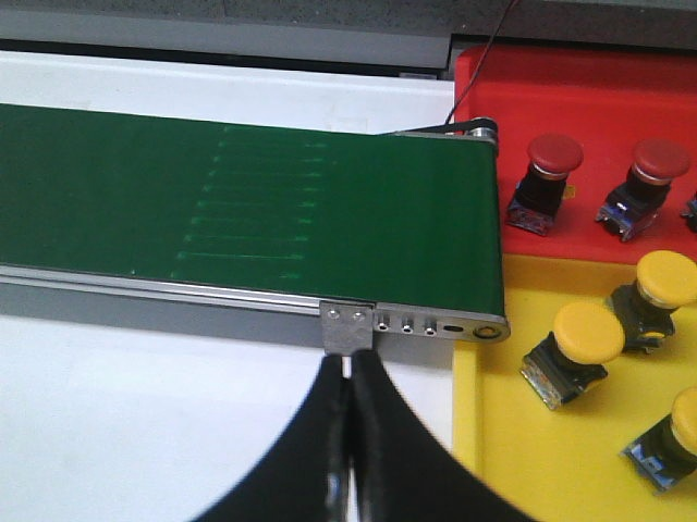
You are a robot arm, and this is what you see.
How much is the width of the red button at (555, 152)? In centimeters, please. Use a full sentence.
A grasp on the red button at (555, 152) requires a jaw opening of about 3.7 centimeters.
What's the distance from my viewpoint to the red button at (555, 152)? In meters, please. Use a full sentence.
In camera coordinates, the red button at (555, 152) has a depth of 0.378 meters.
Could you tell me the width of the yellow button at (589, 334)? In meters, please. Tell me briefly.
The yellow button at (589, 334) measures 0.037 meters across.
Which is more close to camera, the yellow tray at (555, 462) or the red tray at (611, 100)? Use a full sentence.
When the yellow tray at (555, 462) and the red tray at (611, 100) are compared by distance to the camera, the closer is the yellow tray.
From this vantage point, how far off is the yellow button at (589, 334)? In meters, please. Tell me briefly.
The yellow button at (589, 334) sits 0.294 meters from the camera.
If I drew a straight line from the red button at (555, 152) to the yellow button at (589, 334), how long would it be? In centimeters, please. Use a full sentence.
The distance of the red button at (555, 152) from the yellow button at (589, 334) is about 14.3 centimeters.
